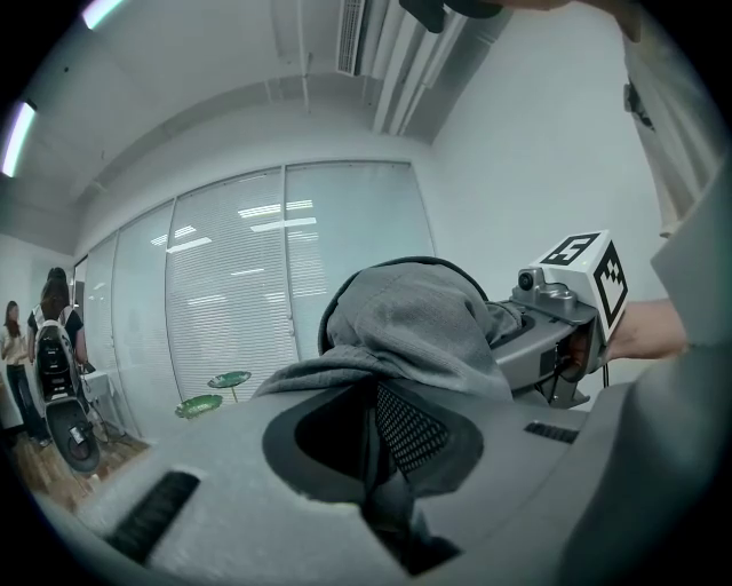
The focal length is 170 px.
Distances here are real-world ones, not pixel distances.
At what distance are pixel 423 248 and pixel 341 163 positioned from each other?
97.8cm

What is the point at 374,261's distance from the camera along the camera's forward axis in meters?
1.178

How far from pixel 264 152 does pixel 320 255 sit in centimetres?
111.1

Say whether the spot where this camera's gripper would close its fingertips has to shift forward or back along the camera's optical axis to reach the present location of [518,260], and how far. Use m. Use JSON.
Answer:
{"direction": "forward", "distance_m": 0.716}

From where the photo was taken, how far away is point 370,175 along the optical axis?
1249 millimetres

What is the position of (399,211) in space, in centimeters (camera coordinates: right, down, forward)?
(25.7, -62.3, 125.1)

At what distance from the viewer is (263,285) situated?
1.047 meters

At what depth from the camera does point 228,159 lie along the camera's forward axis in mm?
1063

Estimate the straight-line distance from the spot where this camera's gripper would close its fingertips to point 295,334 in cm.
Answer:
107.2

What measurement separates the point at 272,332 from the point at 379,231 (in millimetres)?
1008

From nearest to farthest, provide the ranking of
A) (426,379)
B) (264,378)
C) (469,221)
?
1. (426,379)
2. (264,378)
3. (469,221)

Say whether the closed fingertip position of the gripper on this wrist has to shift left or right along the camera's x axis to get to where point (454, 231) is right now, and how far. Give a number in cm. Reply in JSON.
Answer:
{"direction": "right", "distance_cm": 71.9}

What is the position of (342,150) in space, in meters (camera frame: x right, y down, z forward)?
(-0.204, -1.198, 1.217)

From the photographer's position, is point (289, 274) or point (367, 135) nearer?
point (289, 274)

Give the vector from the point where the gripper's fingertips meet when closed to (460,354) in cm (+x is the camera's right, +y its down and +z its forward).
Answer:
(4.8, -1.6, -1.8)

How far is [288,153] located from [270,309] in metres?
1.278

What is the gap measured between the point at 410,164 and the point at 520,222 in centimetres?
105.3

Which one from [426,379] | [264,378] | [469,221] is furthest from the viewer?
[469,221]

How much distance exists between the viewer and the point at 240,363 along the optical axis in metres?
0.969

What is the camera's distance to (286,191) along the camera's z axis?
1.133 m

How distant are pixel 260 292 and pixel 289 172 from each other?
0.973 m

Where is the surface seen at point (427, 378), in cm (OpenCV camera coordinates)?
(3.3, 4.7, 8.5)

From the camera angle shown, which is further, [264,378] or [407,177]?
[407,177]

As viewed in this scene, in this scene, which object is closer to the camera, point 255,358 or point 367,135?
point 255,358

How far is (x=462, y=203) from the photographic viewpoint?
3.925 feet

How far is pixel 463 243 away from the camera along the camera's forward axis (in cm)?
127.8

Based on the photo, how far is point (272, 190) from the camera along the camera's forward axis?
1.117m
